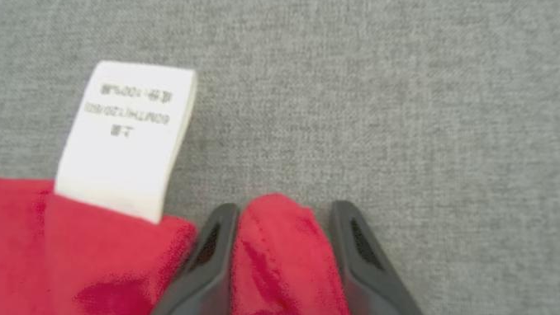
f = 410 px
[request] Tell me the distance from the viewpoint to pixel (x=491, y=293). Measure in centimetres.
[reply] Depth: 8.8 centimetres.
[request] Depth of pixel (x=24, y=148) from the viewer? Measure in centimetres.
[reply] Estimated at 11.4 centimetres.
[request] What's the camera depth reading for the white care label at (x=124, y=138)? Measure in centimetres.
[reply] Roughly 8.7 centimetres.
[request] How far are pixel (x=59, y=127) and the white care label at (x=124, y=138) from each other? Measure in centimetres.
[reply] 4.2 centimetres or so.
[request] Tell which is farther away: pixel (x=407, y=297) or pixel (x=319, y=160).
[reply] Pixel (x=319, y=160) is the more distant one.
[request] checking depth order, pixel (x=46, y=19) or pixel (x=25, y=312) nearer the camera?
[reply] I'd say pixel (x=25, y=312).
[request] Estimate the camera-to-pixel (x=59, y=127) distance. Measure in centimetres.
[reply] It's 11.5 centimetres away.
